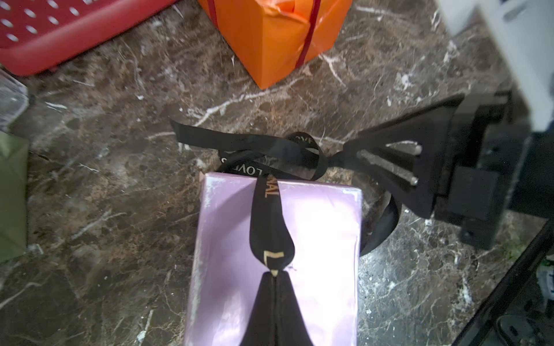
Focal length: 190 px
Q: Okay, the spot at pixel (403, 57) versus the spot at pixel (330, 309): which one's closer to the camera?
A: The spot at pixel (330, 309).
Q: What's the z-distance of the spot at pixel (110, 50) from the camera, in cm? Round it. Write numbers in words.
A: Twenty-seven centimetres.
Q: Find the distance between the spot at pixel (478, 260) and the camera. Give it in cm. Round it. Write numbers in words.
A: Twenty-five centimetres.
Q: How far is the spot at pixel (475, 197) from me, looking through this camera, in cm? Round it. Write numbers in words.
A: Ten centimetres.
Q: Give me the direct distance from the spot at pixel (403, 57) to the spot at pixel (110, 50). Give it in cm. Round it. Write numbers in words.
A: Forty-four centimetres.
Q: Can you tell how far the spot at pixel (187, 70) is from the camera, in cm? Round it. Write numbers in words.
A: Twenty-eight centimetres.
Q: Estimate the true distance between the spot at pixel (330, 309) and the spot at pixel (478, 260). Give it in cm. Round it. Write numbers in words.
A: Twenty-five centimetres.
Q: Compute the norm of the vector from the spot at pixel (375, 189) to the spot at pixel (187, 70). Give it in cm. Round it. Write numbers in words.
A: Thirty centimetres.
